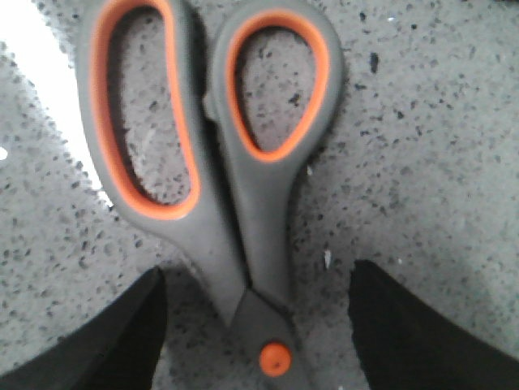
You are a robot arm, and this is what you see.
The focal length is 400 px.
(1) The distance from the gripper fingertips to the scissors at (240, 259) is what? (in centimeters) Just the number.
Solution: 1.3
